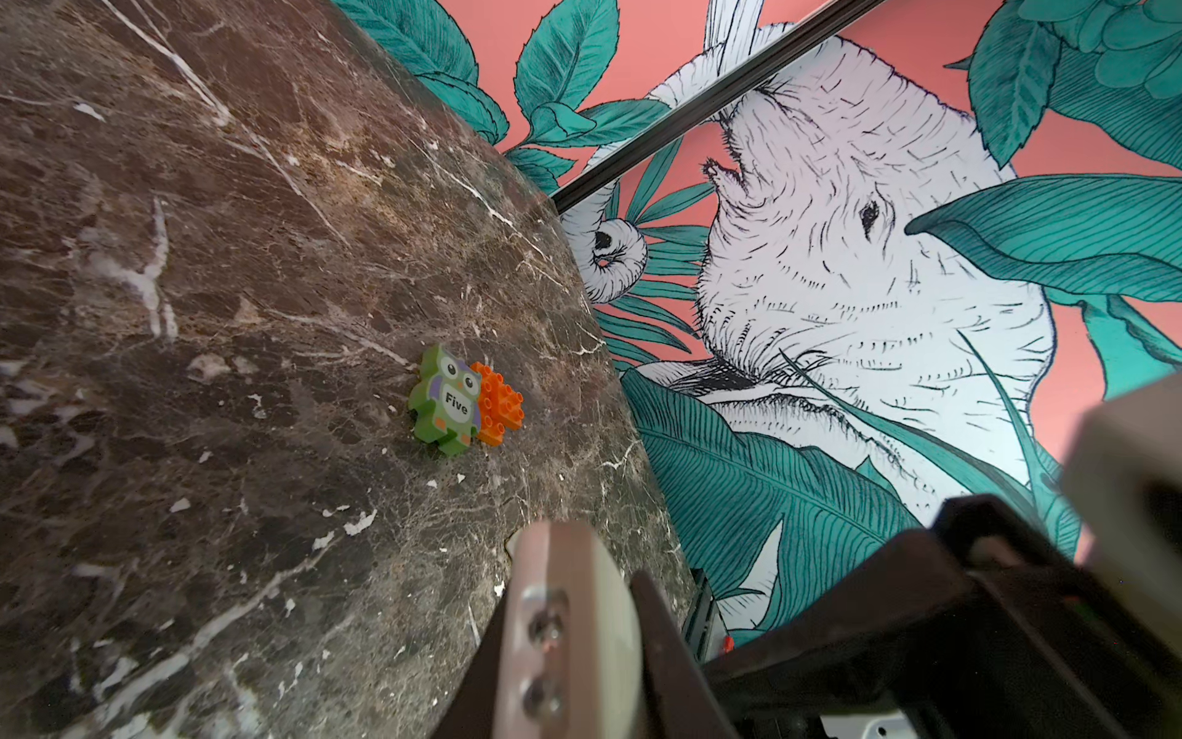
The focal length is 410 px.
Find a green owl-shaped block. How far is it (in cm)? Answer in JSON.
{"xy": [445, 396], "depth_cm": 29.9}
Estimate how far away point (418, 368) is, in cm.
31.3
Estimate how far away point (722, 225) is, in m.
0.766
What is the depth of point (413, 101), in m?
0.473
